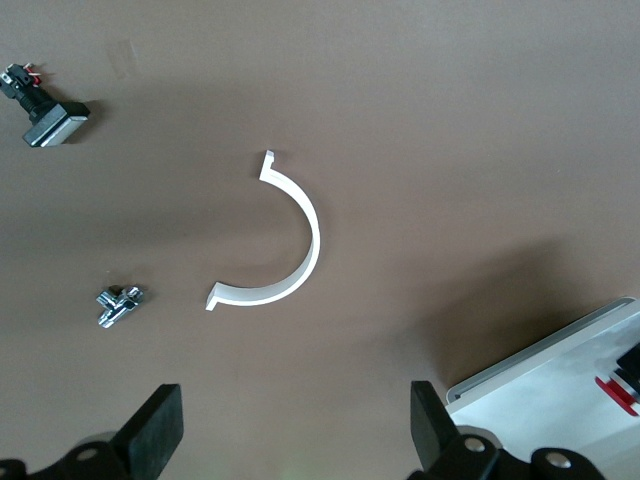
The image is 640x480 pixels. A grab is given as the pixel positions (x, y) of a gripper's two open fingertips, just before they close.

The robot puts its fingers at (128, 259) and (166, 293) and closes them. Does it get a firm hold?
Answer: No

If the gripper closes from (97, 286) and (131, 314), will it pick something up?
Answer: Yes

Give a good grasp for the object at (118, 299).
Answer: [[95, 284], [133, 316]]

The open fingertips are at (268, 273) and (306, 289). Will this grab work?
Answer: Yes

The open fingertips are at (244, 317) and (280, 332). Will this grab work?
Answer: No

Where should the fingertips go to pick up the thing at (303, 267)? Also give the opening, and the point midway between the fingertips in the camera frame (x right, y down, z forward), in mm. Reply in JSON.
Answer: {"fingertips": [[296, 255], [321, 264]], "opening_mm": 31, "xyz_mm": [-16, 18, 440]}

